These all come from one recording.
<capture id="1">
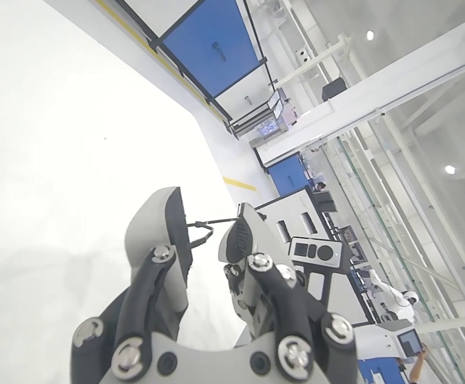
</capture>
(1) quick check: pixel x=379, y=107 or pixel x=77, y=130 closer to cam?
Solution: The nearer one is pixel x=77, y=130.
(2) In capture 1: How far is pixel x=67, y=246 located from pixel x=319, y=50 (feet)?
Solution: It's about 19.8 feet.
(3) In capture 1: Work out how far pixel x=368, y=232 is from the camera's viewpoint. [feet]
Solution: Maybe 17.4 feet.
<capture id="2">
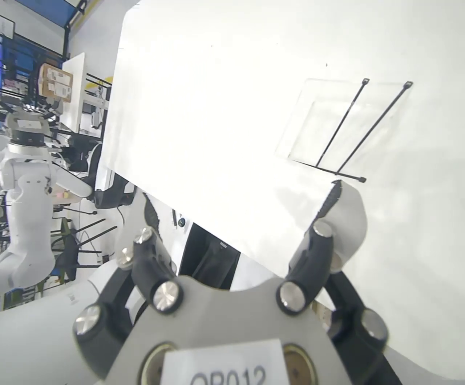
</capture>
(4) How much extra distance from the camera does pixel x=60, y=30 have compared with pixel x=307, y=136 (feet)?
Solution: About 10.9 feet further away.
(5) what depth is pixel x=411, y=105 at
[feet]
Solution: About 0.6 feet from the camera.
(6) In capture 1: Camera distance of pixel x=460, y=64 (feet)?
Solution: About 9.9 feet.
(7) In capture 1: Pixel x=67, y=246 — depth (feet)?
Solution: Depth: 0.6 feet.
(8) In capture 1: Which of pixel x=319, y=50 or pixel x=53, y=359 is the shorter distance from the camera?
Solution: I'd say pixel x=53, y=359.
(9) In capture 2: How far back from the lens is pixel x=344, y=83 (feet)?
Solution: 0.7 feet or so.
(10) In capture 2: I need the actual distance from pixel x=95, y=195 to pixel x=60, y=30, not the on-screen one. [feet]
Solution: Approximately 15.4 feet.
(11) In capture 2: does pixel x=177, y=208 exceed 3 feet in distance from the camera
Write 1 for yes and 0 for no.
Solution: 0
